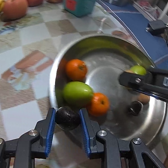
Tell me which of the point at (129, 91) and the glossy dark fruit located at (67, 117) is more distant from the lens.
In terms of distance to the camera, between the point at (129, 91) and the glossy dark fruit located at (67, 117) the larger belongs to the point at (129, 91).

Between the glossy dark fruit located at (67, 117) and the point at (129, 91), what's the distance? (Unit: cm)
The direct distance between the glossy dark fruit located at (67, 117) and the point at (129, 91) works out to 16.0cm.

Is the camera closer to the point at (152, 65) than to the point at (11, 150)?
Nope.

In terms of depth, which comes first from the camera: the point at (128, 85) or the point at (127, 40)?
Out of the point at (128, 85) and the point at (127, 40), closest to the camera is the point at (128, 85).

